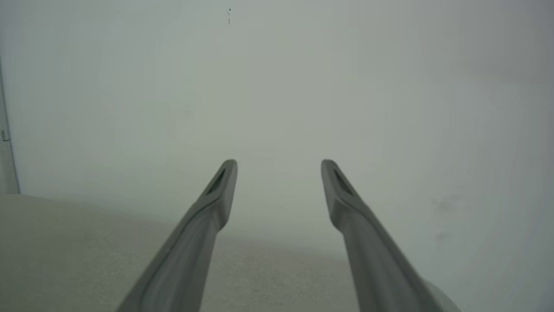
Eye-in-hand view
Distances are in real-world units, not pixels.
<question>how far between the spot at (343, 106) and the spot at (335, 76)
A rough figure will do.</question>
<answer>Looks like 79 millimetres.</answer>
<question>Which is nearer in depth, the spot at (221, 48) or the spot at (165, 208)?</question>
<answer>The spot at (221, 48) is nearer the lens.</answer>
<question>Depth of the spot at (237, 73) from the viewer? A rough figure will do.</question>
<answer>The depth is 568 millimetres.</answer>
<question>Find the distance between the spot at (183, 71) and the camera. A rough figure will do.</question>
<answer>The spot at (183, 71) sits about 583 millimetres away.</answer>
